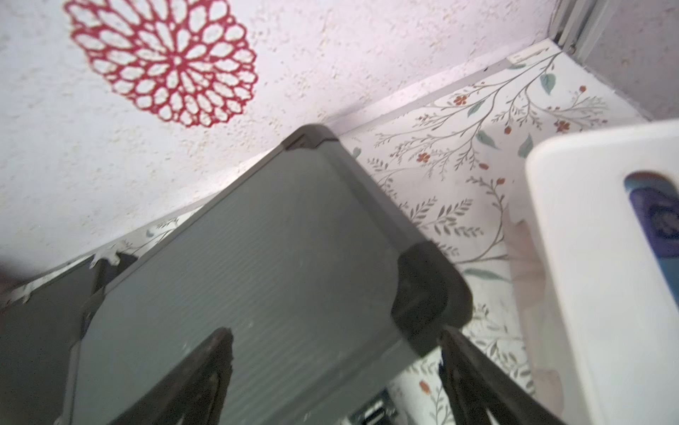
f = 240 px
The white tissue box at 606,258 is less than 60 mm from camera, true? no
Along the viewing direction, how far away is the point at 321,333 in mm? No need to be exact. 156 mm
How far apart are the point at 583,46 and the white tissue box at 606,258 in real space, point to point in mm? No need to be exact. 329 mm
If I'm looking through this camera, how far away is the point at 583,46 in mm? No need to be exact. 309 mm
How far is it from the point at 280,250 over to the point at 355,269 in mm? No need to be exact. 66 mm
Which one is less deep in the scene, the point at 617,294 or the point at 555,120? the point at 617,294
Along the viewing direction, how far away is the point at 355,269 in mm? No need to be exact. 165 mm
